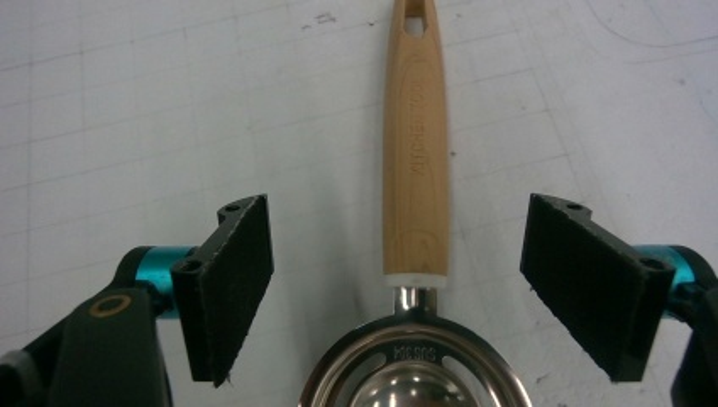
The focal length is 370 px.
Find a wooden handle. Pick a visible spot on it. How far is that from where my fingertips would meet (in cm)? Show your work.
Where the fingertips would meet: at (387, 231), depth ≈ 11.2 cm
Wooden handle: at (415, 153), depth ≈ 12.4 cm
Forward = object depth - fingertip depth = 12.4 - 11.2 = 1.2 cm
Right of the fingertips ≈ 1.0 cm
Down from the fingertips ≈ -2.5 cm
Total distance = sqrt(forward^2 + right^2 + down^2) = sqrt(1.2^2 + 1.0^2 + (-2.5)^2) = 2.9 cm
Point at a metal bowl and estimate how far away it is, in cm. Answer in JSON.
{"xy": [415, 375], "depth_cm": 11.7}
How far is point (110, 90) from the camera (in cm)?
16.2
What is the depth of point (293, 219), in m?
0.142
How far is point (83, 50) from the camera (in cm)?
16.8
